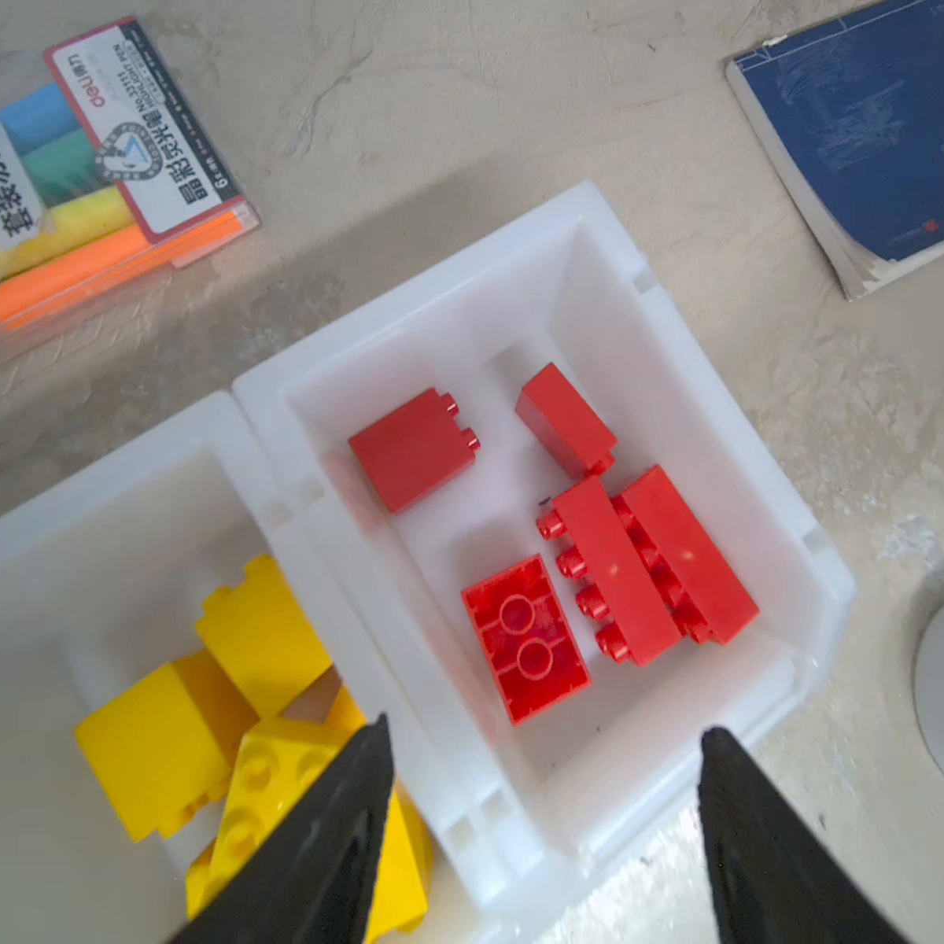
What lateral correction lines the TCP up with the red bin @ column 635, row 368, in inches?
right by 1.3
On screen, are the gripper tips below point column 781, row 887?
no
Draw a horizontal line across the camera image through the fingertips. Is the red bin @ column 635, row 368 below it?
no
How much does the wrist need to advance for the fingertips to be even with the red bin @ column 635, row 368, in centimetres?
11.6
